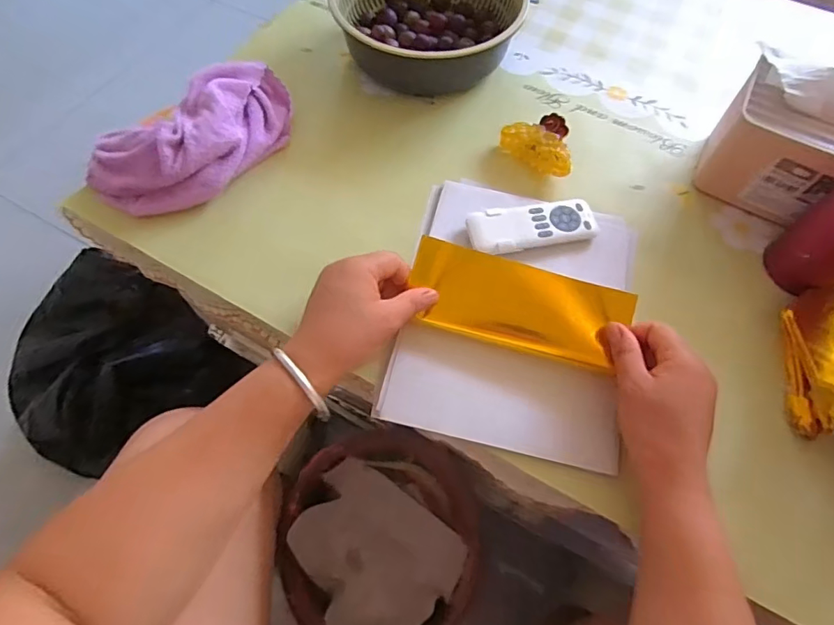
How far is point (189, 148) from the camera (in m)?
0.475
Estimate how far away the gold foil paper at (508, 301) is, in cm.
42.0
